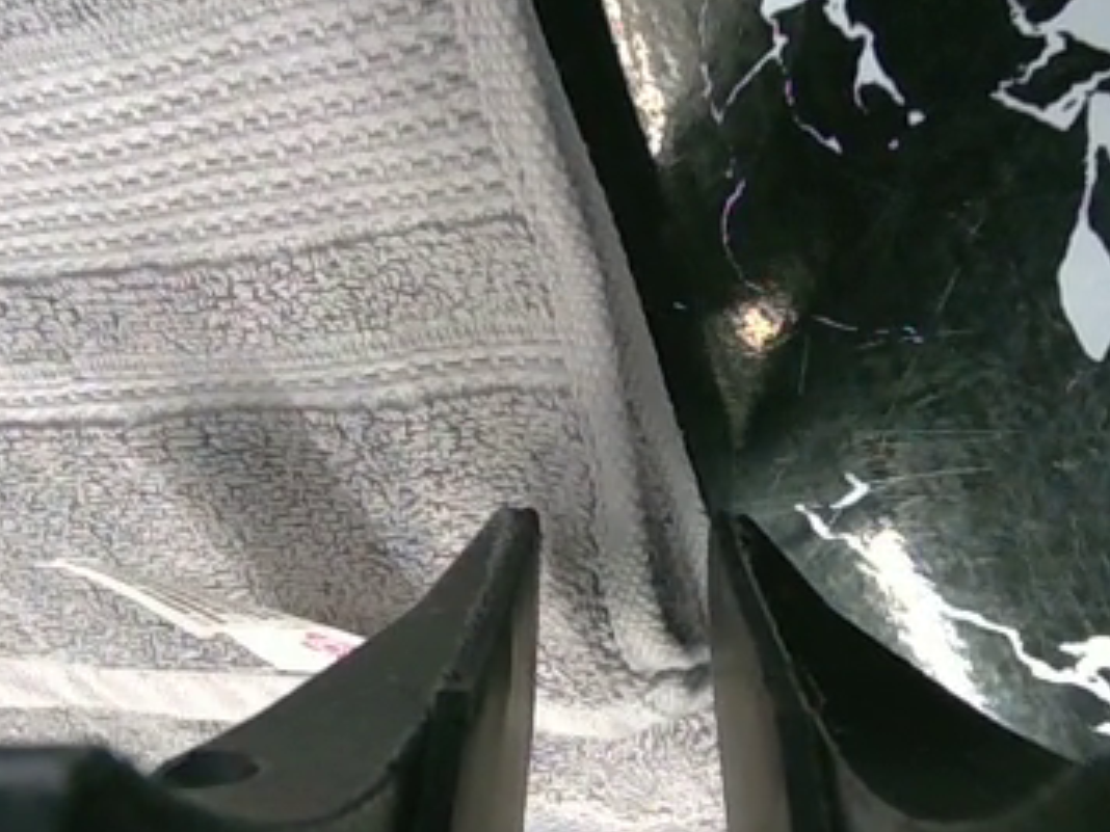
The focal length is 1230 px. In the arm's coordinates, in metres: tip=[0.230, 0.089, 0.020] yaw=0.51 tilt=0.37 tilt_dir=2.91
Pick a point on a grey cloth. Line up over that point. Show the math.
Grey cloth: pixel (113, 200)
Where the gripper would land: (636, 507)
Offset right in the picture ≈ -0.063 m
Offset up in the picture ≈ 0.037 m
Picture right, in the arm's axes = (cos(yaw), sin(yaw)) = (cos(0.51), sin(0.51)) = (0.873, 0.488)
Picture up, in the arm's axes = (-sin(yaw), cos(yaw)) = (-0.488, 0.873)
Move = offset right × picture right + offset up × picture up = -0.063 × (0.873, 0.488) + 0.037 × (-0.488, 0.873) = (-0.073, 0.002) m
Target = tip + move = (0.230, 0.089) + (-0.073, 0.002) = (0.157, 0.091) m
Distance to move = √((-0.073)² + 0.002²) = 0.073 m
Lined up to begin with (within 0.02 m)? 0.073 ≥ 0.02, so no
